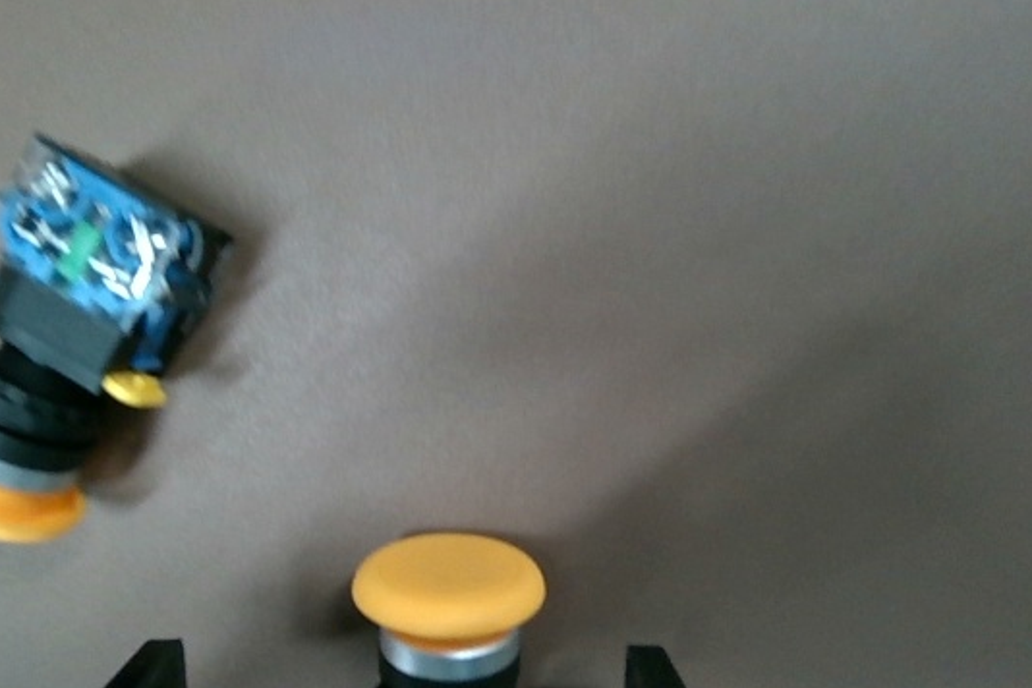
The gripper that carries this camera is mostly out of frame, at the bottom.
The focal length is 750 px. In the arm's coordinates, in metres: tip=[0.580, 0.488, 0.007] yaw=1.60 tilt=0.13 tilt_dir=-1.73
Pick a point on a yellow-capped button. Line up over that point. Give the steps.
Yellow-capped button: pixel (447, 665)
Going straight down, the gripper lands at: (411, 659)
Error right in the picture: about 0.010 m
Error up in the picture: about 0.009 m
Picture right, in the arm's axes = (cos(yaw), sin(yaw)) = (cos(1.60), sin(1.60)) = (-0.029, 1.000)
Picture up, in the arm's axes = (-sin(yaw), cos(yaw)) = (-1.000, -0.029)
Move = error right * picture right + error up * picture up = 0.010 * (-0.029, 1.000) + 0.009 * (-1.000, -0.029) = (-0.009, 0.010) m
Target = tip + move = (0.580, 0.488) + (-0.009, 0.010) = (0.571, 0.498) m
Distance to move = sqrt((-0.009)^2 + 0.010^2) = 0.013 m
Lined up already (within 0.02 m)? 0.013 < 0.02, so yes
